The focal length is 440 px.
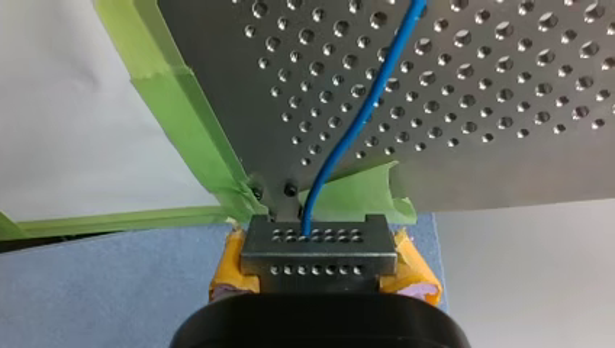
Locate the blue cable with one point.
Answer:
(363, 109)

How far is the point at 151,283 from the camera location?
467mm

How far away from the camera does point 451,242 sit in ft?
1.84

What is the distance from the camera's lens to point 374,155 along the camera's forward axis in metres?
0.30

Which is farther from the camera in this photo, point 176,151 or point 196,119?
point 176,151

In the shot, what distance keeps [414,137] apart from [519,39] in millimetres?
83

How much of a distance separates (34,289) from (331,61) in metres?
0.43

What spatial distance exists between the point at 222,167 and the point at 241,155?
0.071ft

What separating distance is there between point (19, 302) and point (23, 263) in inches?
2.29

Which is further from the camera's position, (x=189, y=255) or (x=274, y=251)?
(x=189, y=255)

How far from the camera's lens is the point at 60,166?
36.6cm

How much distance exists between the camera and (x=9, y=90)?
0.31 m

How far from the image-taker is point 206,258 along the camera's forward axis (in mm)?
441

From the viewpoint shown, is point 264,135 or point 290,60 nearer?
point 290,60

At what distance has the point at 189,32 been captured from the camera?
254 mm

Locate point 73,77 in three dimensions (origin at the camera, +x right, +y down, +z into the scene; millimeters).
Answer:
(-157, -72, 292)

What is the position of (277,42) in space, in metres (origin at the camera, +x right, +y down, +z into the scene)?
(-0.018, -0.082, 0.251)

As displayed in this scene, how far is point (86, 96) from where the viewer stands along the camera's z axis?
30.2cm
